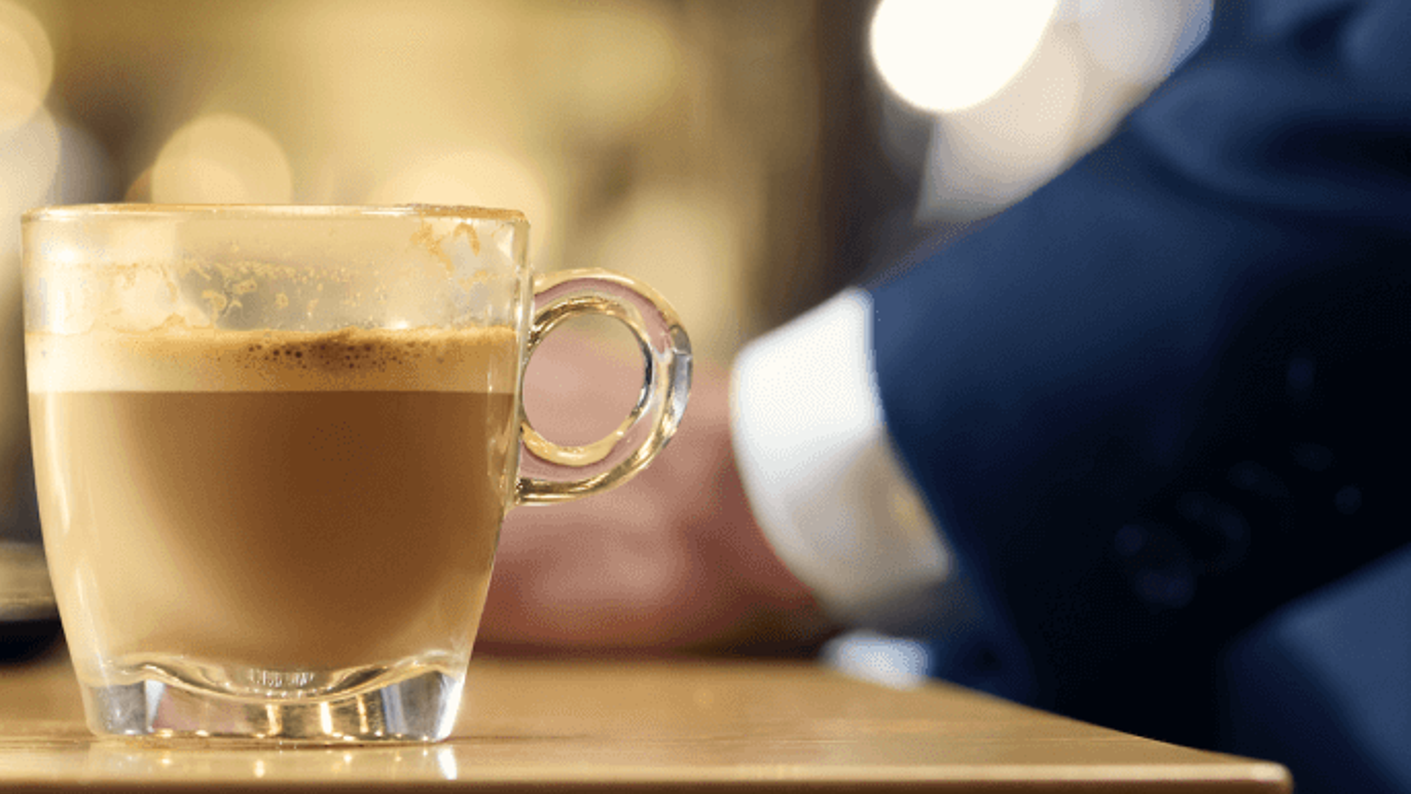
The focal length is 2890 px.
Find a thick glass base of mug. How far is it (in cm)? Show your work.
Location: (276, 700)
Opposite edges: (87, 700), (461, 700)
Apparent span = 461 - 87 = 374 px
Physical span: about 5.9 cm
Distance from the camera = focal length * physical span / apparent span = 2890 * 5.9 / 374 = 45.6 cm
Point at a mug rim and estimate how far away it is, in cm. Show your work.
Location: (274, 212)
Opposite edges: (27, 212), (525, 217)
Apparent span = sqrt((525 - 27)^2 + (217 - 212)^2) = 498 px
Physical span: about 7.7 cm
Distance from the camera = focal length * physical span / apparent span = 2890 * 7.7 / 498 = 44.7 cm
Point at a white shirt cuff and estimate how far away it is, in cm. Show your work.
Location: (834, 470)
Opposite edges: (784, 326), (895, 626)
Apparent span = sqrt((895 - 784)^2 + (626 - 326)^2) = 320 px
Physical span: about 7.4 cm
Distance from the camera = focal length * physical span / apparent span = 2890 * 7.4 / 320 = 66.8 cm
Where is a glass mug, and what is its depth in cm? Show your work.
Location: (295, 453)
Opposite edges: (54, 576), (640, 286)
Apparent span = sqrt((640 - 54)^2 + (576 - 286)^2) = 654 px
Physical span: about 10.1 cm
Distance from the camera = focal length * physical span / apparent span = 2890 * 10.1 / 654 = 44.6 cm
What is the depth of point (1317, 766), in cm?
66.0
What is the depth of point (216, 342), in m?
0.439
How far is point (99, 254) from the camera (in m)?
0.445
